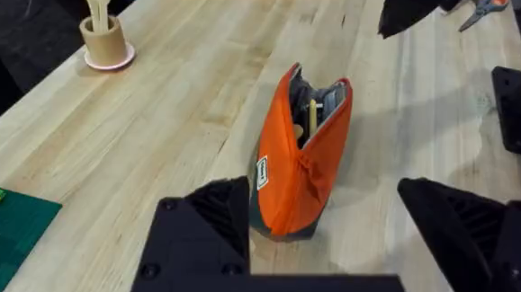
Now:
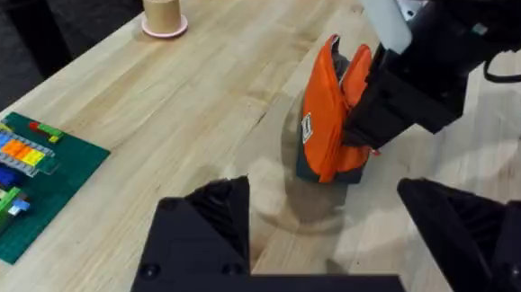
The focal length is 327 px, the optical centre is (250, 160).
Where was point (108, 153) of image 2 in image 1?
[59, 206]
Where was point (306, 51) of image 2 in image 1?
[261, 67]
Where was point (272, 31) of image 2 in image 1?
[224, 50]
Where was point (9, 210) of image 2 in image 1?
out of view
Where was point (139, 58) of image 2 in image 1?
[85, 95]
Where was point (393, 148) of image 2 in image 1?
[360, 159]
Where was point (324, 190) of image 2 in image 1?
hidden
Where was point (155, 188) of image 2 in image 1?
[115, 239]
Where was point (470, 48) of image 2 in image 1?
moved
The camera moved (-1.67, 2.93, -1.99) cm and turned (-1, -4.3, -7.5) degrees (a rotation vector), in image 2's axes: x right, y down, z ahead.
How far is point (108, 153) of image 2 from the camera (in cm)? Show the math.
Match in image 1: (59, 206)
Lens distortion: small
Corrected for the turn = (59, 206) rotated by (1, 4.3, 7.5) degrees = (87, 176)
Disparity in y = 176 − 153 = 23 px
Pixels from centre = 176 − 160 = 16 px
Depth = (focal length × move down − pixels from centre × move ahead) / disparity = (327 × 2.93 − 16 × (-1.99)) / 23 = (958.11 − (-31.84)) / 23 = 989.95 / 23 = 43.0 cm
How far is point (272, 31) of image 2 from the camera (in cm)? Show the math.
Match in image 1: (224, 50)
Lens distortion: small
Corrected for the turn = (224, 50) rotated by (1, 4.3, 7.5) degrees = (263, 43)
Disparity in y = 43 − 31 = 12 px
Pixels from centre = 43 − 160 = -117 px
Depth = (focal length × move down − pixels from centre × move ahead) / disparity = (327 × 2.93 − (-117) × (-1.99)) / 12 = (958.11 − 232.83) / 12 = 725.28 / 12 = 60.4 cm
